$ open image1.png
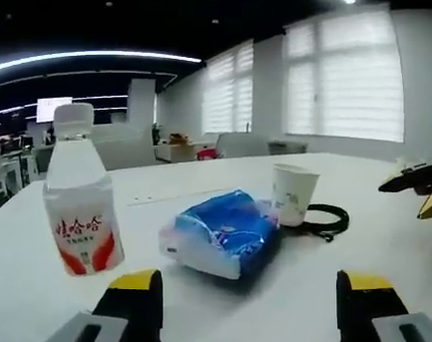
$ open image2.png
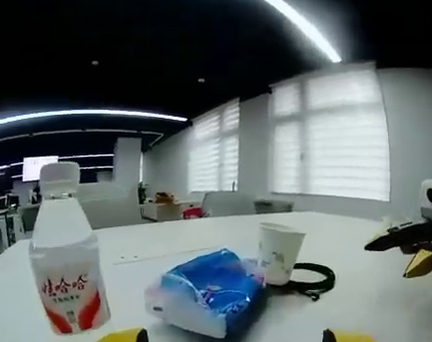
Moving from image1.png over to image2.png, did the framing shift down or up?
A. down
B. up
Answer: B
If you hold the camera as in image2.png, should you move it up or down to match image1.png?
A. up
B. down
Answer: B
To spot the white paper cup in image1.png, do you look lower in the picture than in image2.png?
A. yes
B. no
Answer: B
